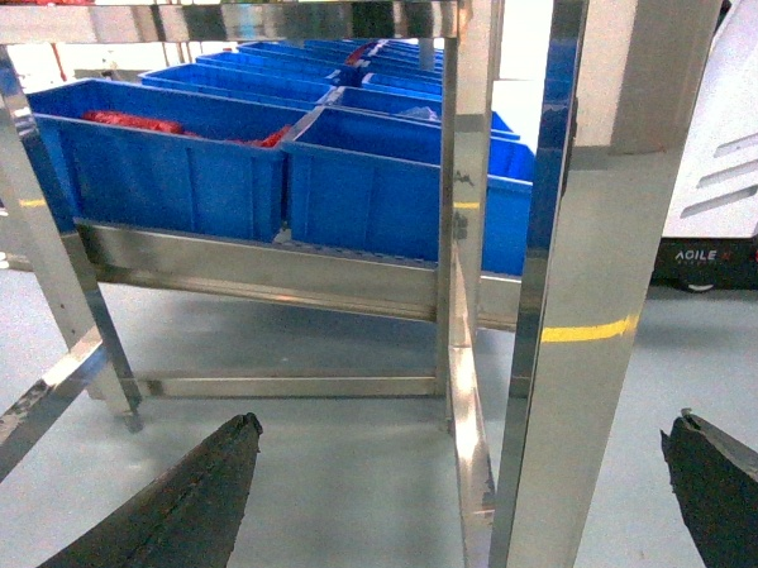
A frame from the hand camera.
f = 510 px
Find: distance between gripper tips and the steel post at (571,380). 4.8 in
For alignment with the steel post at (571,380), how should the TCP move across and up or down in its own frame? right: 2.2 in, then down: 2.3 in
